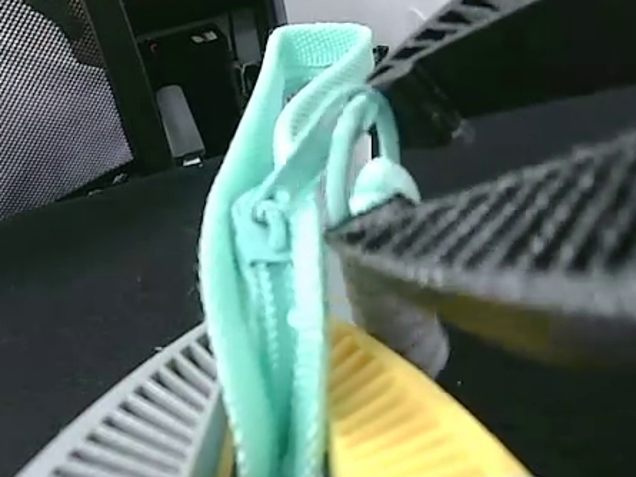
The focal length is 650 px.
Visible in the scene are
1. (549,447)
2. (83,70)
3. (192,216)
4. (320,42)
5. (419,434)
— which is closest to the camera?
(419,434)

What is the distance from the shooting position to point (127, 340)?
37.2cm

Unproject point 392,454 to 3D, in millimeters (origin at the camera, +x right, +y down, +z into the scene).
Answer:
(10, 29, 89)

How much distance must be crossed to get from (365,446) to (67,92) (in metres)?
0.617

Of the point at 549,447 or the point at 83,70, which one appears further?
the point at 83,70

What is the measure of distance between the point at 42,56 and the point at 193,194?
0.254 metres

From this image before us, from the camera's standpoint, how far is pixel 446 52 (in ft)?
0.417

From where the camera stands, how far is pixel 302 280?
0.104 metres

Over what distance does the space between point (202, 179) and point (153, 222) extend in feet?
0.168

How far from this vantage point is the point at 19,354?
0.373m

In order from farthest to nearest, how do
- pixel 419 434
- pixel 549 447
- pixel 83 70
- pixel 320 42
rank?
pixel 83 70, pixel 549 447, pixel 320 42, pixel 419 434

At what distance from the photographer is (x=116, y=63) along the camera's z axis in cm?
63.7

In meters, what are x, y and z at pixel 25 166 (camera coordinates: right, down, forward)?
(-0.298, -0.073, 0.655)

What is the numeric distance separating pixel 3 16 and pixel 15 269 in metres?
0.263

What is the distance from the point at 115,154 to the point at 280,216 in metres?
0.637

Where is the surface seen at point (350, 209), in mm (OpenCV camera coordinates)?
(6, -5, 115)

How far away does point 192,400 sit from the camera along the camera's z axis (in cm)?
9.7

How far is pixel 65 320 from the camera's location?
1.277 feet

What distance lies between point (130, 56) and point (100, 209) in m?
0.239

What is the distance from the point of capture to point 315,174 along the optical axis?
0.114m

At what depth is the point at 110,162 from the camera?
2.309 ft

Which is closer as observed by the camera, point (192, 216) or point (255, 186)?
point (255, 186)
